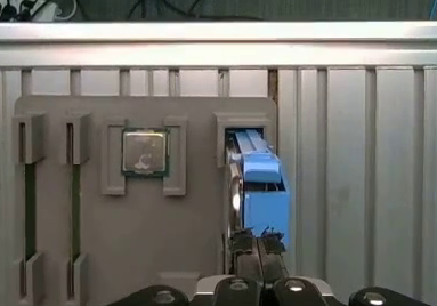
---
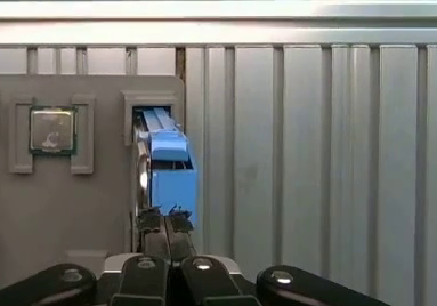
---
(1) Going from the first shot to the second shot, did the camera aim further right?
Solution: yes
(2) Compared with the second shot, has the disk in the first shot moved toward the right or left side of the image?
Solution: right
